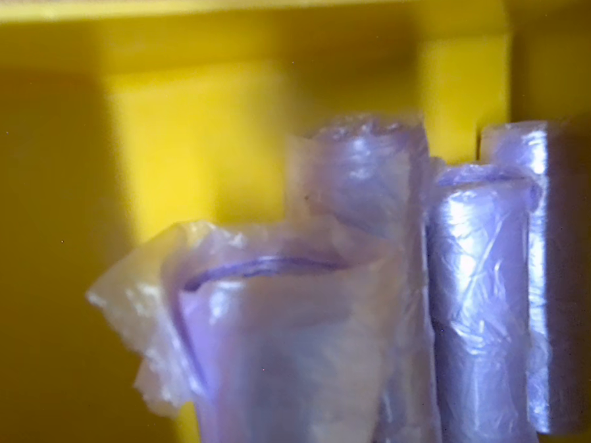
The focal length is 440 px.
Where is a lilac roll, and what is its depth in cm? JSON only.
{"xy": [550, 151], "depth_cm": 13.7}
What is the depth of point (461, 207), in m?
0.126
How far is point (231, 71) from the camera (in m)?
0.123
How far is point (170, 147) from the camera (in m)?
0.118
